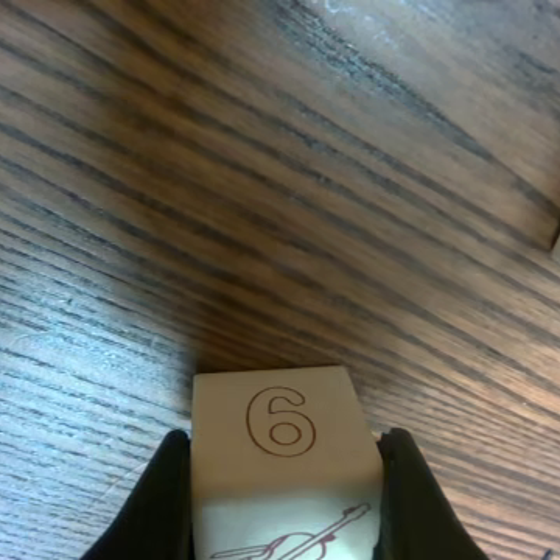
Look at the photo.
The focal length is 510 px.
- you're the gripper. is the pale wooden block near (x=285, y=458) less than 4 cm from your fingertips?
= yes
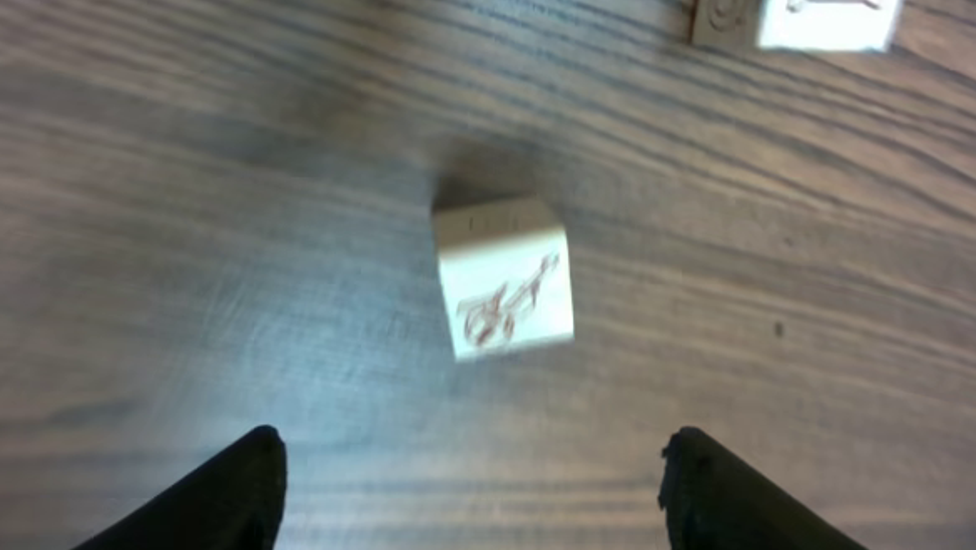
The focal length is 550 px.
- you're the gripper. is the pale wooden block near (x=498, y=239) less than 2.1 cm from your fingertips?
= no
